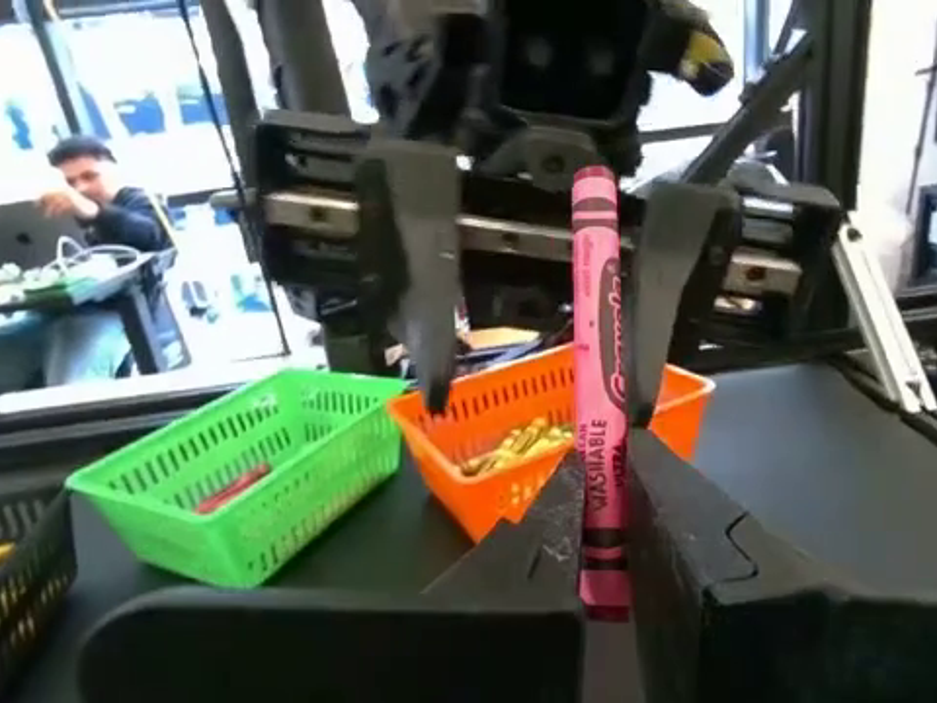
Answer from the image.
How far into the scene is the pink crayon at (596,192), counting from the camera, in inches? 4.7 inches
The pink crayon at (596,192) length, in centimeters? 8.0 centimeters
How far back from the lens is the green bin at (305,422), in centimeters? 43.9 centimeters
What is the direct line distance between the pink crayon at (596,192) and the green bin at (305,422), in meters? 0.367 meters
